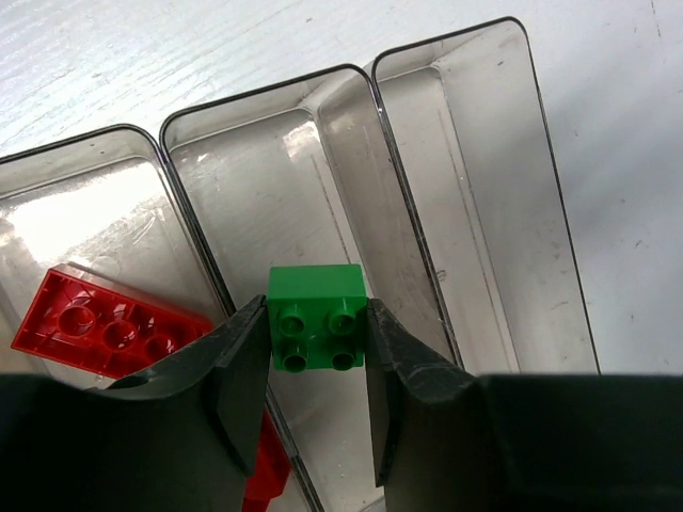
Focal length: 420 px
Input: Can you tell me the distance from the gripper's fingers to the small dark green lego @ (316, 303)? Give it in centimetres. Roughly is fine.
Output: 2 centimeters
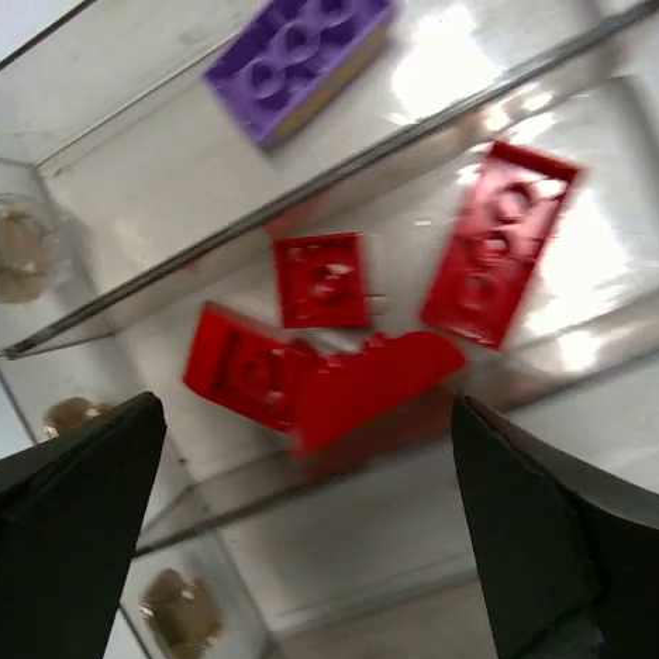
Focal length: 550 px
Input: Can you tell me the distance from the gripper's fingers to the purple lego @ (299, 52)? Give it in centimetres. Roughly is fine.
Output: 12 centimeters
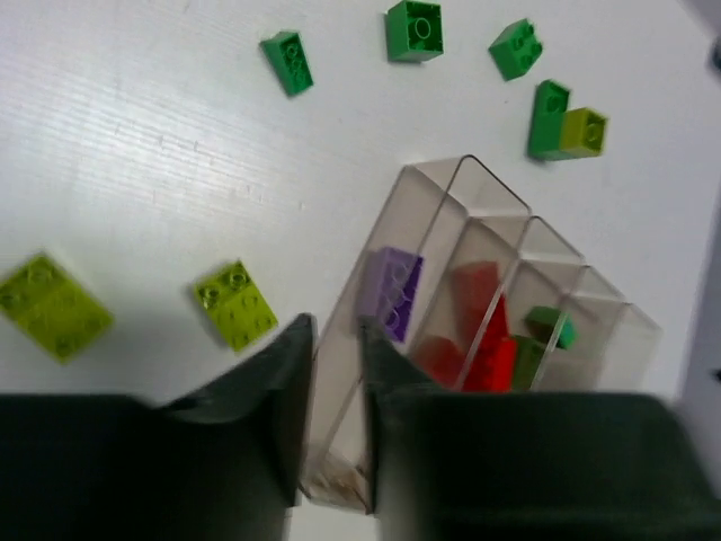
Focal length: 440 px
Input: Can you tell me the distance from the gripper's fingers to the yellow-green lego @ (233, 303)? Give it in centimetres. Roughly is fine.
Output: 12 centimeters
